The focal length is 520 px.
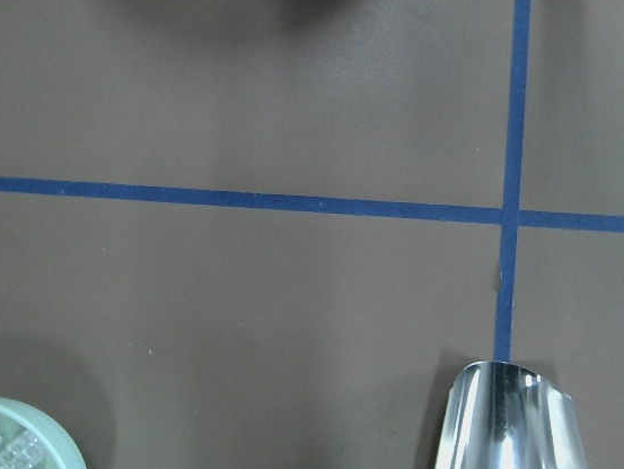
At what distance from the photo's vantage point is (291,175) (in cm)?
33.5

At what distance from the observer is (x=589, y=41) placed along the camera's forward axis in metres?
0.328

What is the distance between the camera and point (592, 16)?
1.079 ft

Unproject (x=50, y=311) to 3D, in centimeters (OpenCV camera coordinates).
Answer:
(-17.0, 5.0, 34.0)

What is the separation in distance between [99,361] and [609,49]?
38.1 cm

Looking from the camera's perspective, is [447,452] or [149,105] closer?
[447,452]

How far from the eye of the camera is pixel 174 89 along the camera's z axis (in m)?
0.342

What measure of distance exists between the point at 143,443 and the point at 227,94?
23.0cm

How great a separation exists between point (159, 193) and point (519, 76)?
24.2 cm

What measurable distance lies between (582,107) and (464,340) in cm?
16.4

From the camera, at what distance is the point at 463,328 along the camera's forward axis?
32.5 cm

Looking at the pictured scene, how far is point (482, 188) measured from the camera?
1.076ft

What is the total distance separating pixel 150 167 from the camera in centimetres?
34.0

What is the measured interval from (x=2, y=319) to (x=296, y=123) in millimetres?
231

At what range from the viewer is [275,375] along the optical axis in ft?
1.084

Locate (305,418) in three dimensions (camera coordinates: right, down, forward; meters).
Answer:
(-0.004, 0.115, 0.328)

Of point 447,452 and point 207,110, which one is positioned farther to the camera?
point 207,110

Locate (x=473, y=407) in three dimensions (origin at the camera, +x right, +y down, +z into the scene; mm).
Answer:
(96, 103, 312)

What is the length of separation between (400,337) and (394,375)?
0.079ft

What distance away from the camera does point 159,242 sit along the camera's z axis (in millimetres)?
338
